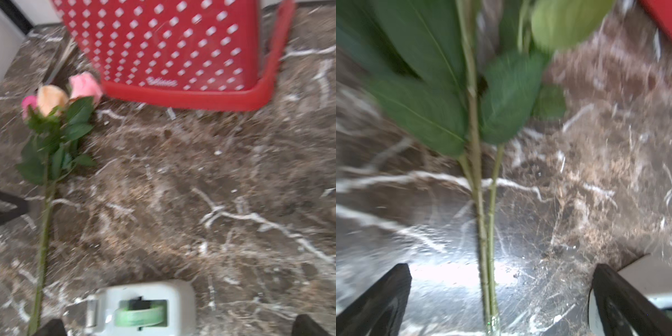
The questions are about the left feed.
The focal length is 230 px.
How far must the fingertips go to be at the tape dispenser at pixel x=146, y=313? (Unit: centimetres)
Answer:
14.2 centimetres
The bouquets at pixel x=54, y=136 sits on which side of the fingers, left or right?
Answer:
left
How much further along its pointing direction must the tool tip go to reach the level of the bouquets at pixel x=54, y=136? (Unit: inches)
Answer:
12.7 inches
